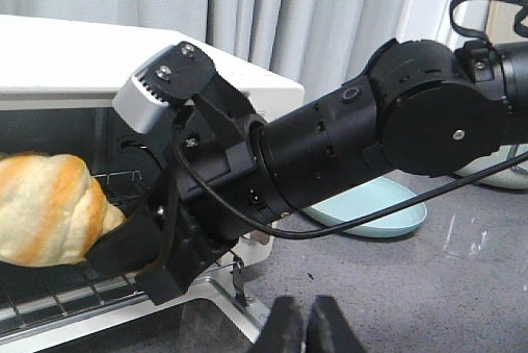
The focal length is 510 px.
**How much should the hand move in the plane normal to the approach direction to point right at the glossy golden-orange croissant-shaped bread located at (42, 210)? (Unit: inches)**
To center the glossy golden-orange croissant-shaped bread located at (42, 210) on the tool axis, the gripper moves 5.8 inches to the left and 1.7 inches down.

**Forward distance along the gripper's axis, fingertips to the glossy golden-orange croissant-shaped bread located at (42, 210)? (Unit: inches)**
Along the tool axis, the glossy golden-orange croissant-shaped bread located at (42, 210) sits beyond the tool tip by 6.9 inches.

